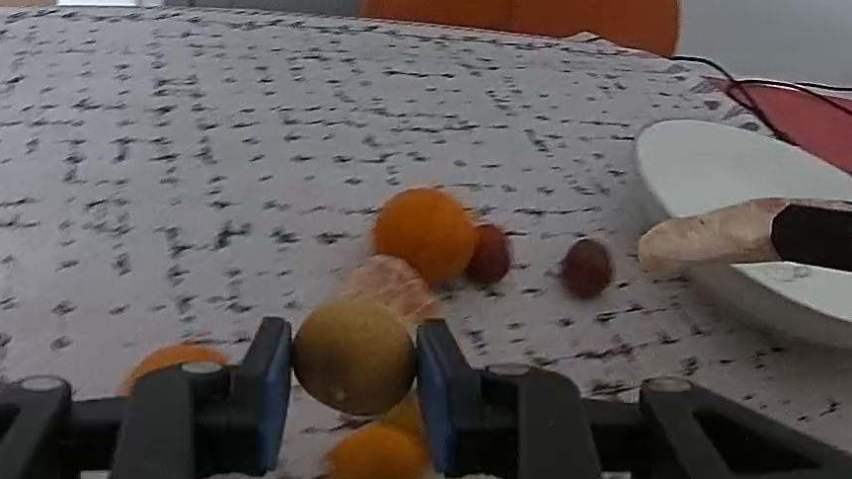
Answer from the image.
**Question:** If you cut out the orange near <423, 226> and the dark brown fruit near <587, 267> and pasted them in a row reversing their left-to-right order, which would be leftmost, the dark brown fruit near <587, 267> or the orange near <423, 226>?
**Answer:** the dark brown fruit

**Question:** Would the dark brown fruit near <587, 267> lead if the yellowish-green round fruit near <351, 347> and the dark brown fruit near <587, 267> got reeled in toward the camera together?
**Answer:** no

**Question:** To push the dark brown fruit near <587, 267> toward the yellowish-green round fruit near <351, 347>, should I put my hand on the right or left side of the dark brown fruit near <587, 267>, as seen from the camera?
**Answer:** right

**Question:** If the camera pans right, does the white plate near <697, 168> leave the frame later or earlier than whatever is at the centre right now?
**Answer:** later

